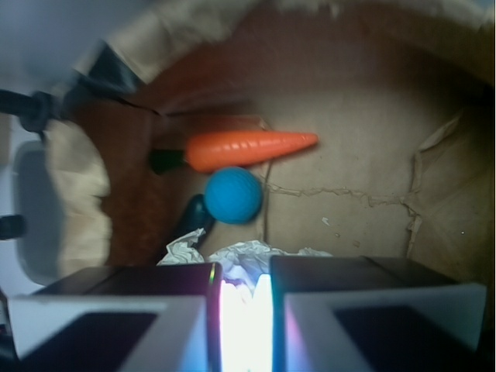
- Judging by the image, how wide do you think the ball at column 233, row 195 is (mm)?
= 40
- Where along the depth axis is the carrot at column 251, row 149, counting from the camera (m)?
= 0.176
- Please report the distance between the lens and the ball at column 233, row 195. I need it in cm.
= 16.5
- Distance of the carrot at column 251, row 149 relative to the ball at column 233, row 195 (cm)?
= 3.5
